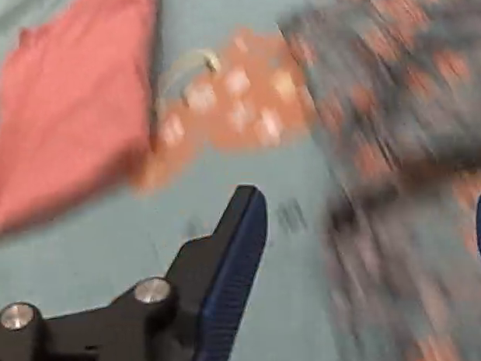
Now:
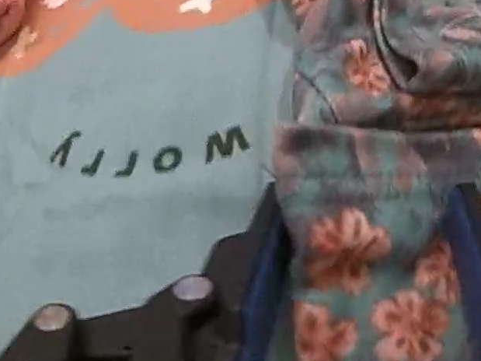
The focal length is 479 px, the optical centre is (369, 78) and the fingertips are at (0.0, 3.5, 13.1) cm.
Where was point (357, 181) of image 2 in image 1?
[374, 248]
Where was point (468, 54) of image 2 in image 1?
[440, 140]
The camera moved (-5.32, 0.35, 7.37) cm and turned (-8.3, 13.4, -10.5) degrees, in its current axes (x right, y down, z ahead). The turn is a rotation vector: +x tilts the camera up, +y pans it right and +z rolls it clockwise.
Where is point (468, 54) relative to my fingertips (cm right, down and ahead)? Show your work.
Same point in image 1: (440, 140)
Lens distortion: small
Without the rotation = (440, 140) rotated by (8.3, -13.4, 10.5) degrees = (322, 72)
Shift in x = 322 − 468 = -146 px
Pixels from centre = 322 − 369 = -47 px
Depth = (focal length × move right − pixels from centre × move ahead) / shift = (479 × (-5.32) − (-47) × 7.37) / (-146) = (-2548.28 − (-346.39)) / (-146) = -2201.89 / (-146) = 15.1 cm
Right of the camera = (x − centre x) × depth / focal length = (468 − 369) × 15.1 / 479 = 3.1 cm
Down from the camera = (y − centre y) × depth / focal length = (54 − 78) × 15.1 / 479 = -0.8 cm
From the fingertips = (right, down, depth) − fingertips = (3.1, -0.8, 15.1) − (0.0, 3.5, 13.1) = (3.1, -4.3, 2.0) cm
If I closed now, would that point be between the fingertips? no
